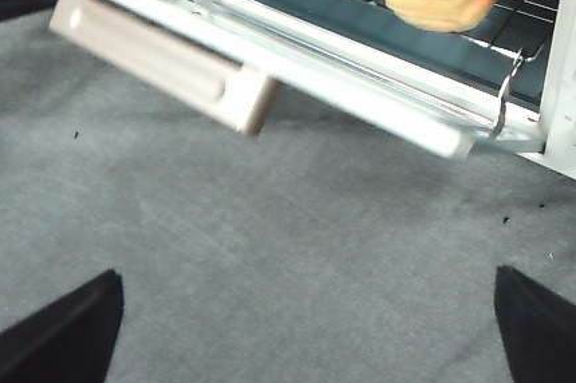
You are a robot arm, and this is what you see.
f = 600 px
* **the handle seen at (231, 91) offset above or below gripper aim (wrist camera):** 0.2 cm up
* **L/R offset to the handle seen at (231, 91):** 3.2 cm left
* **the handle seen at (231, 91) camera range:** 24.8 cm
